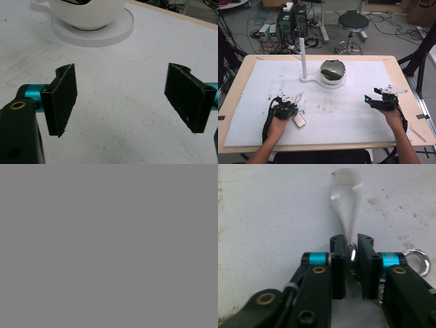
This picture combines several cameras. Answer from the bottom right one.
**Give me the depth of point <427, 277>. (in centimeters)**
10.2 centimeters.

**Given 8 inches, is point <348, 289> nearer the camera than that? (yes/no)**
Yes.

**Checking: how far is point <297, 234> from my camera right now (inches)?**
4.9 inches.

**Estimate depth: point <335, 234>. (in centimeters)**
11.8 centimeters.

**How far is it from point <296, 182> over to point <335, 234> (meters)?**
0.075 meters.

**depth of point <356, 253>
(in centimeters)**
9.7 centimeters.

